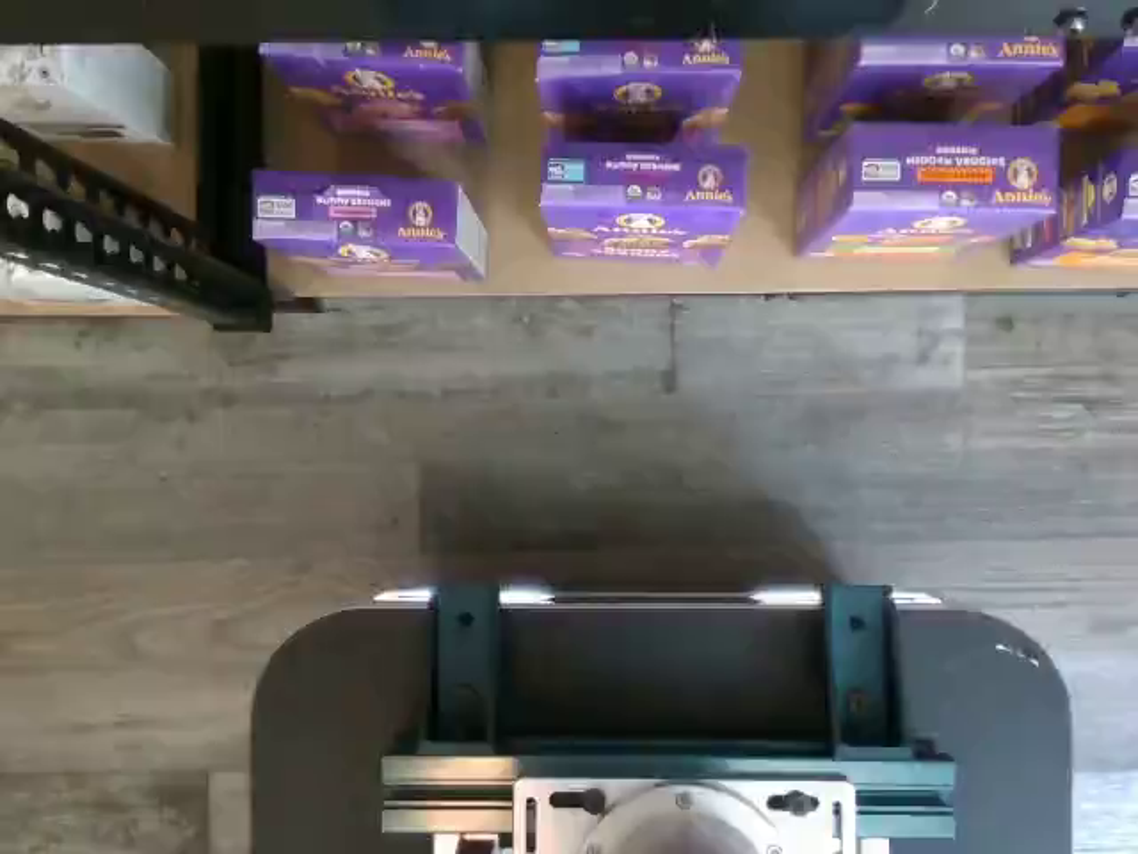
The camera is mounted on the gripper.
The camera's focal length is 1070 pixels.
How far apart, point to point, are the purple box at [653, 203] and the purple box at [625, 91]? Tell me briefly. They're about 9.6 centimetres apart.
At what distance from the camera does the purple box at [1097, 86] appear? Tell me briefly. 77.5 centimetres, roughly.
